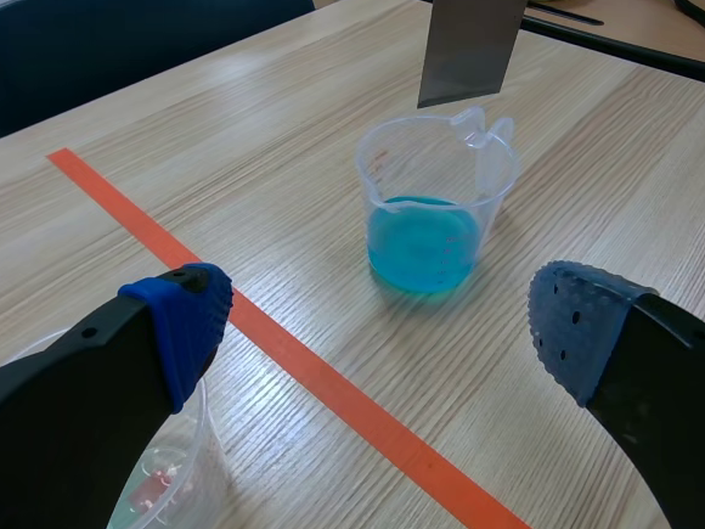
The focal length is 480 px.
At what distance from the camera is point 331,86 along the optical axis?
0.509 m

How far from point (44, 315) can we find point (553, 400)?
1.036 feet

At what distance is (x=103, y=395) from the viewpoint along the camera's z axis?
8.1 cm

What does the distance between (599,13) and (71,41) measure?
2.143 feet

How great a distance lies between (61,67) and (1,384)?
1.801 ft

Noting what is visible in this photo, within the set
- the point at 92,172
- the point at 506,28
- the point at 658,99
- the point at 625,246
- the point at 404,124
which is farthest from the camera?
the point at 658,99

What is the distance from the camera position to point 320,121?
0.464 meters

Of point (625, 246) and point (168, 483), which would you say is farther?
point (625, 246)

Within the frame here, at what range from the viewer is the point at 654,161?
1.372 feet

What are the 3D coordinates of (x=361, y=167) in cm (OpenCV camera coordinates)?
(0.5, -5.6, 27.8)

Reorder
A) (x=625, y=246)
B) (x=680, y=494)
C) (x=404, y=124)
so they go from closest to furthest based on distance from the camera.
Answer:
(x=680, y=494) < (x=404, y=124) < (x=625, y=246)

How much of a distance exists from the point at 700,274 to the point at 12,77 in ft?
2.054

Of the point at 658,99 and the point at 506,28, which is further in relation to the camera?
the point at 658,99

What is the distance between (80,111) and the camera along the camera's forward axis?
475 mm

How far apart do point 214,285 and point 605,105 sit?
1.641 feet

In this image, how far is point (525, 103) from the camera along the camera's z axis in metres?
0.484

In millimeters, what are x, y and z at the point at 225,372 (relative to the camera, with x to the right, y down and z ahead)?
(-74, 63, 276)

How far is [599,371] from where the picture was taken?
99 mm

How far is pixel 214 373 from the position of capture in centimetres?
27.5

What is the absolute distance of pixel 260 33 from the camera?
1.984ft

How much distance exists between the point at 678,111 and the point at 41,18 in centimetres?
65.6

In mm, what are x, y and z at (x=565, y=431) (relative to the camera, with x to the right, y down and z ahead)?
(113, 89, 254)

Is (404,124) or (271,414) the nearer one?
(271,414)
